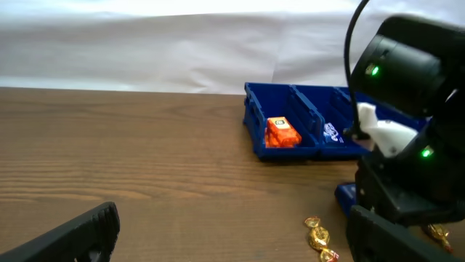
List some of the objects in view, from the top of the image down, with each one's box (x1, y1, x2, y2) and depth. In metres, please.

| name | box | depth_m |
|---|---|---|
| blue plastic bin | [244, 83, 323, 159] | 0.499 |
| blue box | [243, 83, 426, 159] | 0.381 |
| orange snack packet | [265, 117, 302, 147] | 0.403 |
| blue candy wrapper | [335, 183, 356, 217] | 0.317 |
| gold wrapped candy | [304, 216, 339, 262] | 0.274 |

